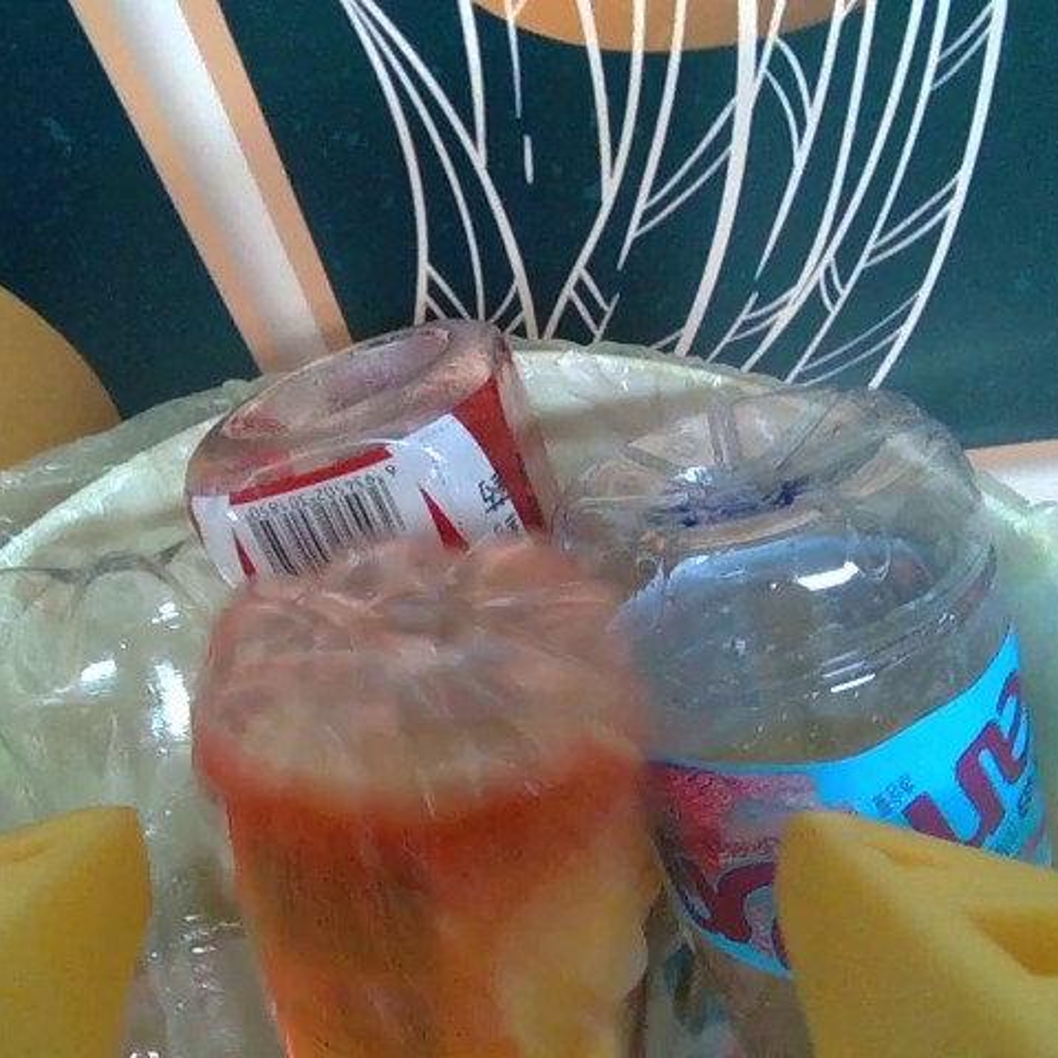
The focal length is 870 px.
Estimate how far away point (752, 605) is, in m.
0.135
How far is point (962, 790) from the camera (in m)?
0.129
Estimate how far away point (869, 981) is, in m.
0.075
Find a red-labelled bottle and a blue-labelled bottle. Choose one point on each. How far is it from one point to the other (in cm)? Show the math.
Red-labelled bottle: at (369, 472), depth ≈ 14.7 cm
Blue-labelled bottle: at (851, 684), depth ≈ 12.8 cm
Offset across the image ≈ 8.0 cm
Depth offset = 14.7 - 12.8 = 1.9 cm
Distance = sqrt(offset across the image^2 + depth offset^2) = sqrt(8.0^2 + 1.9^2) = 8.2 cm
